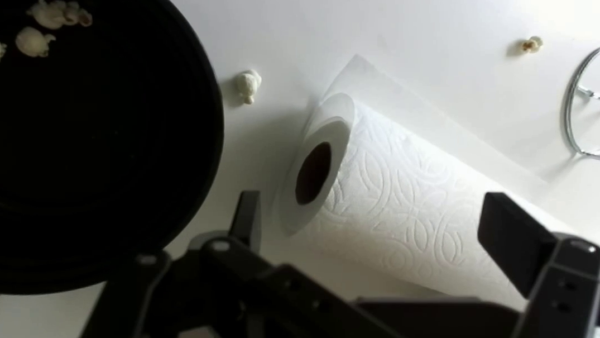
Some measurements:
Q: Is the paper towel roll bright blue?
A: No, it's white.
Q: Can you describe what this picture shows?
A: A black gripper is over a white surface with a roll of paper towels, a round black dish holding some popcorn, a couple of loose popcorn pieces, and part of a metal wire object at the right edge.
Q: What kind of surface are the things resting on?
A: They are on a plain white surface.
Q: Quick one: depth of the black bowl at (212, 110)? No need to be exact.
A: 24 cm
